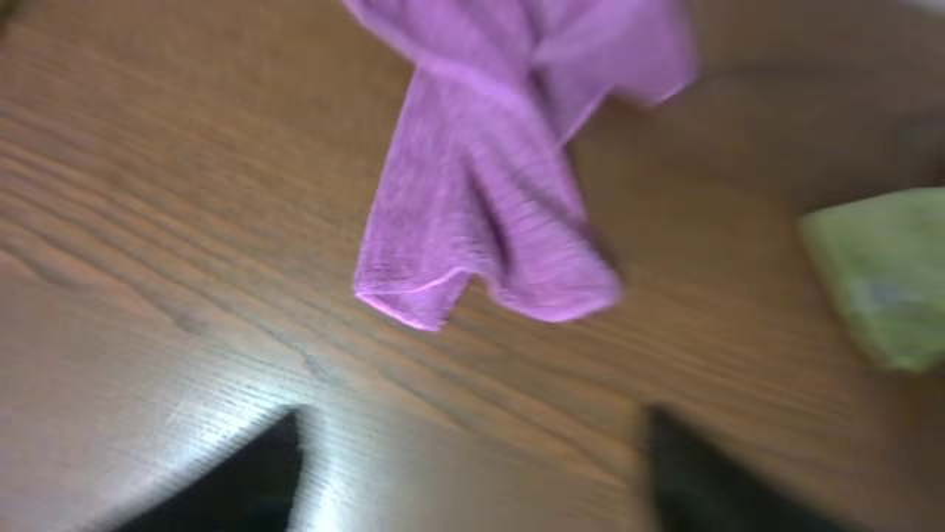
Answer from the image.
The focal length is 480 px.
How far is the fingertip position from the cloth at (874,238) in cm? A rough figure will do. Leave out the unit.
31
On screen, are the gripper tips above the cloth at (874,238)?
no
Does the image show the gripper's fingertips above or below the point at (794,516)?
above
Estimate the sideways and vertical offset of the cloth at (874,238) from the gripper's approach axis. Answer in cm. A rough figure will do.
24 right; 3 down
